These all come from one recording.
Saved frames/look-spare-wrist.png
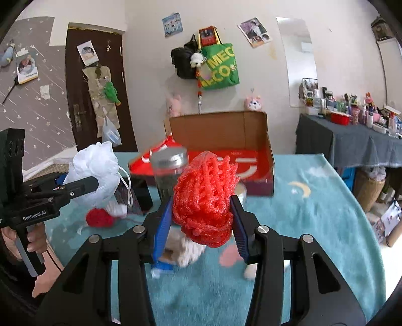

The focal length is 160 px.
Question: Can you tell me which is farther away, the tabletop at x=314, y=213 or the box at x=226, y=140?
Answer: The box.

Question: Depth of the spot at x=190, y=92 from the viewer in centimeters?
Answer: 139.8 centimeters.

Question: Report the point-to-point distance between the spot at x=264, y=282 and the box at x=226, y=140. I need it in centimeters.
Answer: 51.7 centimeters.

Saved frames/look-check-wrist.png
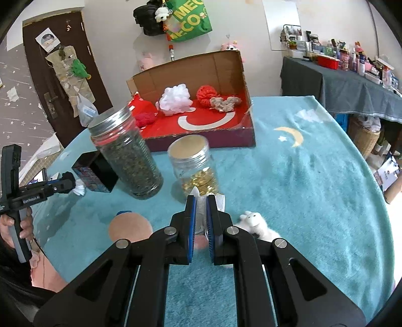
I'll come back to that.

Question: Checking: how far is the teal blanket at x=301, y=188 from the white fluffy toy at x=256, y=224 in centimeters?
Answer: 8.3 centimeters.

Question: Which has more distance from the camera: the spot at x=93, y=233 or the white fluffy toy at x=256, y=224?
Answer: The spot at x=93, y=233.

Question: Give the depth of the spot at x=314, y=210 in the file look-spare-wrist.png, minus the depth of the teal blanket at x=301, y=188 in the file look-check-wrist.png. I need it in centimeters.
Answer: 5.7 centimeters.

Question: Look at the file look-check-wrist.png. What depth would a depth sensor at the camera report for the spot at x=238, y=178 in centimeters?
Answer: 20.5 centimeters.

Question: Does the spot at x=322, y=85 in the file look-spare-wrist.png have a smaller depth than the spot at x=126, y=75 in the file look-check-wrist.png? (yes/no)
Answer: Yes.

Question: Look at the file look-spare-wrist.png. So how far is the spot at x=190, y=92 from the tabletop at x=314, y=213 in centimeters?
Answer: 143.6 centimeters.

